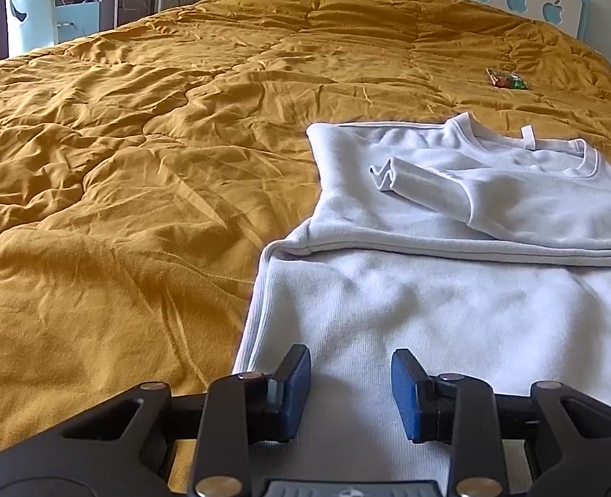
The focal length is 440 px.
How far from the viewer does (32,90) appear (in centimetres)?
47.2

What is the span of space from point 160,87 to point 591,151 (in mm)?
536

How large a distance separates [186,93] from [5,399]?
1.485ft

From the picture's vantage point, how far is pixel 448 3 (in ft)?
4.539

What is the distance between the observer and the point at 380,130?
0.453 metres

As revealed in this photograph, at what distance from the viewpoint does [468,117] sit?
1.562ft

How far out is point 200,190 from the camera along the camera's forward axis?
286mm

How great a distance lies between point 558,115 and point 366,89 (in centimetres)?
39.2

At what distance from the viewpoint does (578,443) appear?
0.062 meters

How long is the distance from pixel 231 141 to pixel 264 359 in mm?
278

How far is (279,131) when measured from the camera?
0.430 meters

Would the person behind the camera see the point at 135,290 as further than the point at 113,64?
No

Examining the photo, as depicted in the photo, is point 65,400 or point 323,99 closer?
point 65,400

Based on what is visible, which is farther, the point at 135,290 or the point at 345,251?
the point at 345,251

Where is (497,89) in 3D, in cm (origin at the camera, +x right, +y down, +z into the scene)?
(47.3, -40.2, 99.0)

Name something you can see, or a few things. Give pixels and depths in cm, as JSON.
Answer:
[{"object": "sweatshirt", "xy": [496, 238], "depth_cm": 26.9}]

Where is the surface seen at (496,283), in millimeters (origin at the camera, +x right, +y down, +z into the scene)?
(102, 19, 223)

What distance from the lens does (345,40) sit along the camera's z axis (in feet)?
3.888
